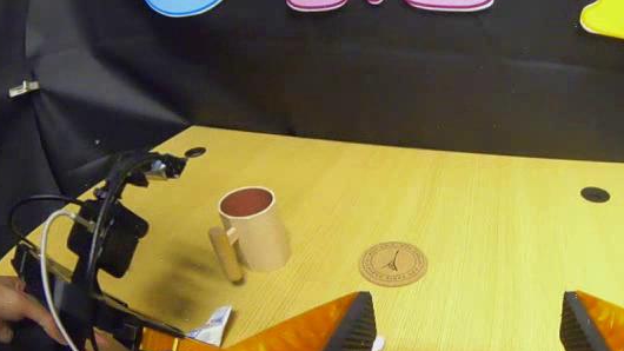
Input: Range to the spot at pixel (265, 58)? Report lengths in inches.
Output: roughly 28.7 inches
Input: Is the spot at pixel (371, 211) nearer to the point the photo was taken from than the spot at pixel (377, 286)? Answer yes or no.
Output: no
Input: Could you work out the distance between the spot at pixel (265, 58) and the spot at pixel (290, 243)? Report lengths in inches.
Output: roughly 16.5 inches
